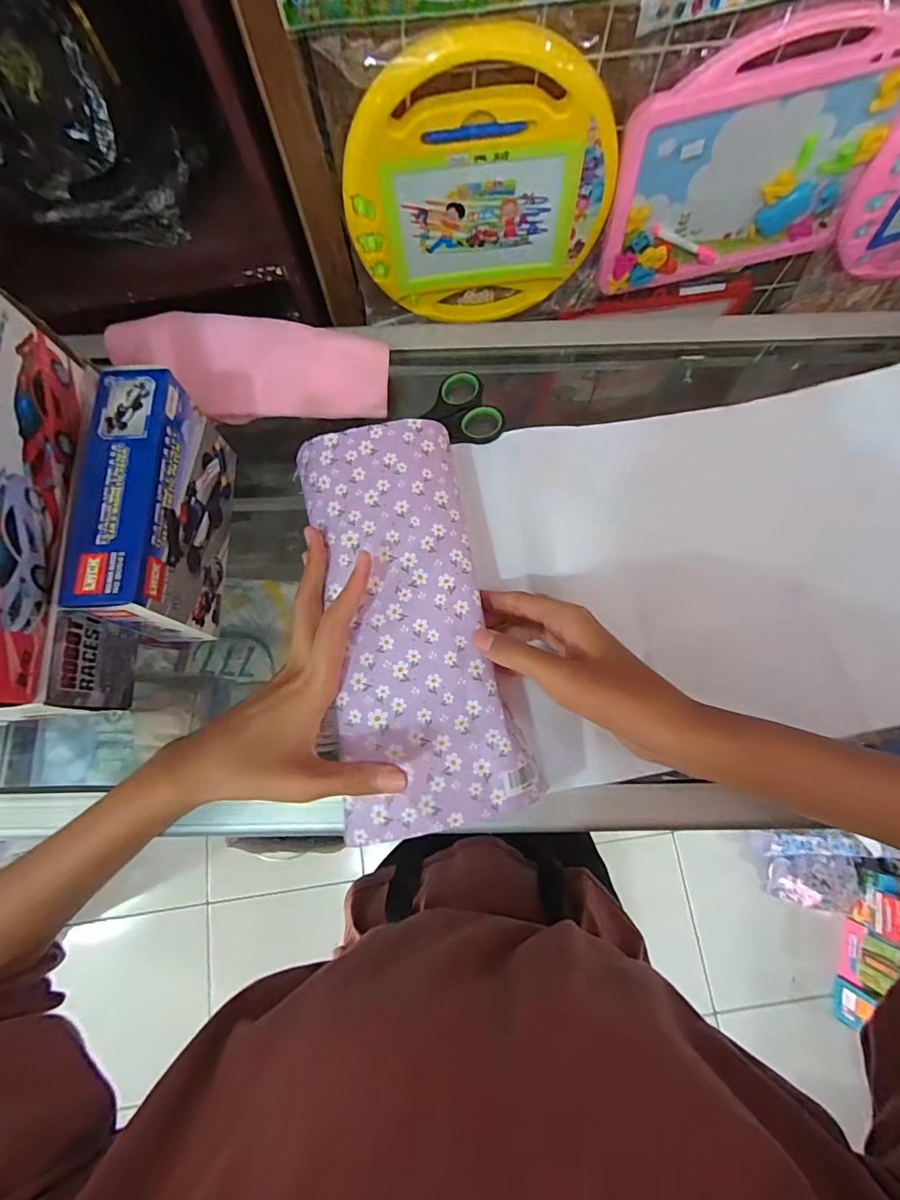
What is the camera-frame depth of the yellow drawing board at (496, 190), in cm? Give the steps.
Edges: (479, 21), (479, 322)
Physical size across the line of sight: about 32.9 cm
Size in pixels = 322 - 21 = 301 px
Focal length: about 490 px
Distance from the camera = focal length * physical size / size in pixels = 490 * 32.9 / 301 = 53.6 cm
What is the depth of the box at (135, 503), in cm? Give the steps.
Edges: (166, 369), (132, 622)
Physical size across the line of sight: about 16.2 cm
Size in pixels = sqrt((166 - 132)^2 + (622 - 369)^2) = 255 px
Distance from the camera = focal length * physical size / size in pixels = 490 * 16.2 / 255 = 31.1 cm
